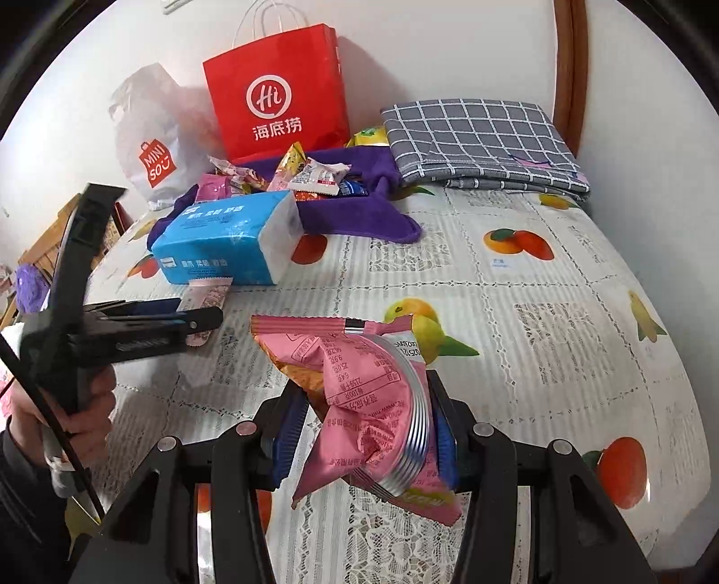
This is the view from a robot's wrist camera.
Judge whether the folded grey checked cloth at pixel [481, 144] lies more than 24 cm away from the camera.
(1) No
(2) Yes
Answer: 2
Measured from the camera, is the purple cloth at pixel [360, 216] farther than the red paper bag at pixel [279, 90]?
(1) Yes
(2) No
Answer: 2
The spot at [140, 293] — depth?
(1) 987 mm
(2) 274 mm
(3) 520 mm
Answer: 2
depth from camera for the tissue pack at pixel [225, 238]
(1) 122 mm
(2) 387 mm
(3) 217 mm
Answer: 3
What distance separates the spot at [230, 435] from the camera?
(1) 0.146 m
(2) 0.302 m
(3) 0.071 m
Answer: 3
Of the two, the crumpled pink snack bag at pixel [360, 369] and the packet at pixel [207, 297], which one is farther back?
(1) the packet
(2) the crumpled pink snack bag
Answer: 1
